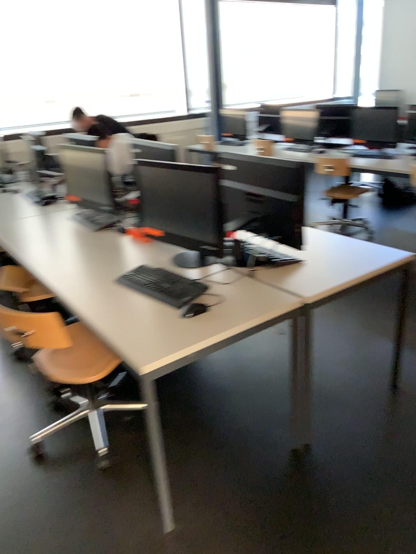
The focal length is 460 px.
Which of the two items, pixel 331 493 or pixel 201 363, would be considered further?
pixel 201 363

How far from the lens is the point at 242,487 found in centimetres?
185

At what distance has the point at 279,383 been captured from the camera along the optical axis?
2484 mm

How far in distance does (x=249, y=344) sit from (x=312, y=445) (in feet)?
2.76

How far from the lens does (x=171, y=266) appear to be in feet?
7.08

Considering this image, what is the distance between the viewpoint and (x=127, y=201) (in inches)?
88.5

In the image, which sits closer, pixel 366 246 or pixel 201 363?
pixel 366 246

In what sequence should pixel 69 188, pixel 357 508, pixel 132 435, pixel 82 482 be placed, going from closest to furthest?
pixel 357 508 → pixel 82 482 → pixel 132 435 → pixel 69 188

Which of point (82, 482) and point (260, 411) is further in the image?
point (260, 411)

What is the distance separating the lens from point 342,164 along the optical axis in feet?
14.3

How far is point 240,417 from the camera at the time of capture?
2.23 meters

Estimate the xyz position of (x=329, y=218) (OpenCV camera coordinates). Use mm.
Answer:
(1287, -552, 4848)

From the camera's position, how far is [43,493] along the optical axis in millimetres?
1888

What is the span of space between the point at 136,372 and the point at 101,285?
2.21 ft

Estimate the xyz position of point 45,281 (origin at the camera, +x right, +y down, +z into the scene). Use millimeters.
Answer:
(-744, 48, 2121)

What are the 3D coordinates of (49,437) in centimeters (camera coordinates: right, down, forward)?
(-73, 78, 215)

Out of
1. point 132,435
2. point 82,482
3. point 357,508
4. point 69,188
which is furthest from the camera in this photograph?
point 69,188

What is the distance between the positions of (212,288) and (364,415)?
99cm

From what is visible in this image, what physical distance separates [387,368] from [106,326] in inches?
64.4

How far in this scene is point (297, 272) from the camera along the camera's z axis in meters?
2.01

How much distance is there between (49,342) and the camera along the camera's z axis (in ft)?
7.11

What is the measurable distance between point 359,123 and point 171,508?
4029mm

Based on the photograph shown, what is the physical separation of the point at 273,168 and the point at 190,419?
1.25m
